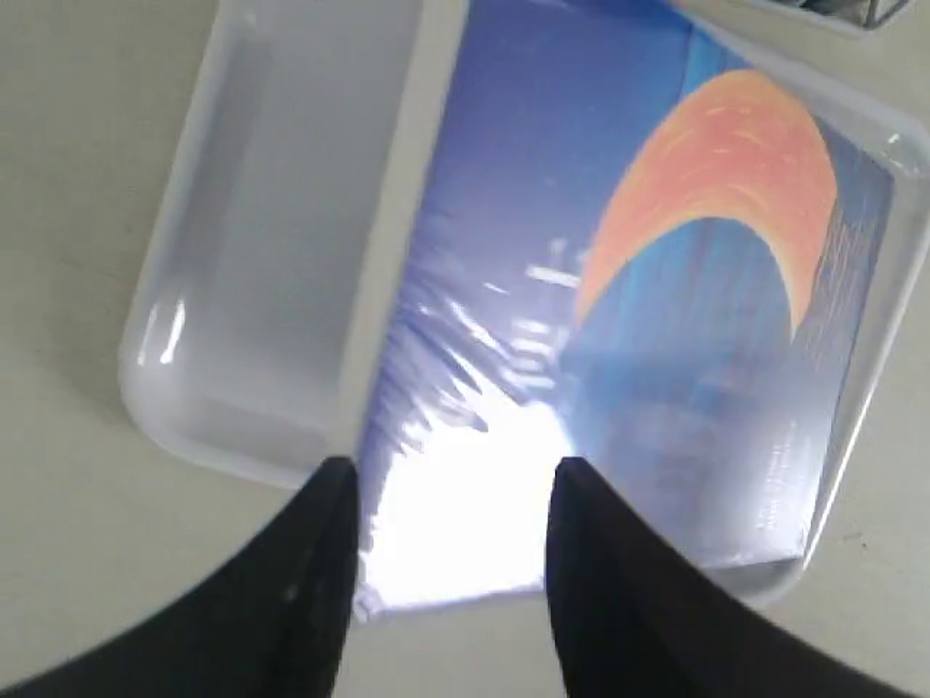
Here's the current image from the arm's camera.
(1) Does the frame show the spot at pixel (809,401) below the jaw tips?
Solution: no
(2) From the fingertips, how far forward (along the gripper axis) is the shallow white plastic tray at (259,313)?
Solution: 0.126 meters
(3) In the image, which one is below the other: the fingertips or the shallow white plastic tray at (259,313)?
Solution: the fingertips
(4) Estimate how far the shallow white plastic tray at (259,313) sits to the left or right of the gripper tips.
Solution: 0.066 meters to the left
